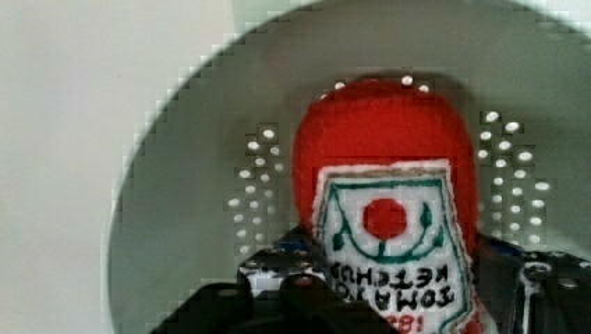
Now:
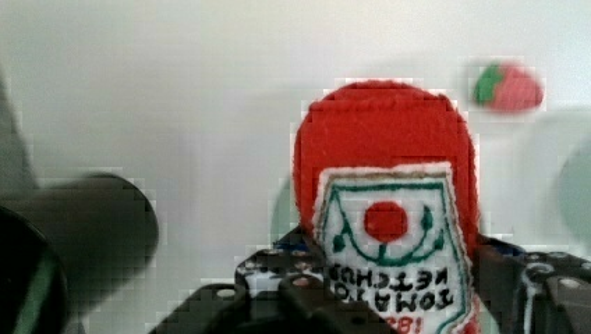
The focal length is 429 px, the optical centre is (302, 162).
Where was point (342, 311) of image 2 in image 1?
on the gripper
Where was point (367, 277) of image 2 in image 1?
moved
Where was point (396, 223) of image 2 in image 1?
moved
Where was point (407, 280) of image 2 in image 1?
moved
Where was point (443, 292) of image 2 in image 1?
moved
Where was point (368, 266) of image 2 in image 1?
moved
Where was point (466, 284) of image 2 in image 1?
moved
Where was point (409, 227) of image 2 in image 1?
moved
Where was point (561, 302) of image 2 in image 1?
on the gripper
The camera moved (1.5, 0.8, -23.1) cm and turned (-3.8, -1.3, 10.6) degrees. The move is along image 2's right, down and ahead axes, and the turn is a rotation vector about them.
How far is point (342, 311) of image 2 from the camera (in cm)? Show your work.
Same point in image 1: it moves with the camera, so can't triangulate
Depth ≈ 8.8 cm
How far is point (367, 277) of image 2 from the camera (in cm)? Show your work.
Same point in image 1: it moved, so can't triangulate
Depth ≈ 13.8 cm
